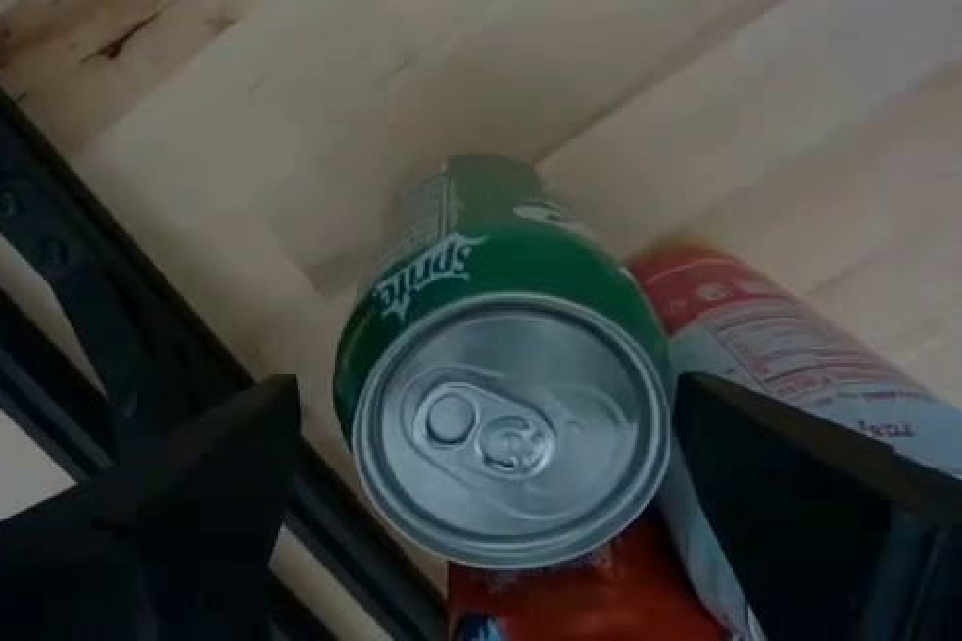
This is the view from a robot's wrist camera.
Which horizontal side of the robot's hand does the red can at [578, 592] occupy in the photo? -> right
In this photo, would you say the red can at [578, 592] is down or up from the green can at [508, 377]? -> down
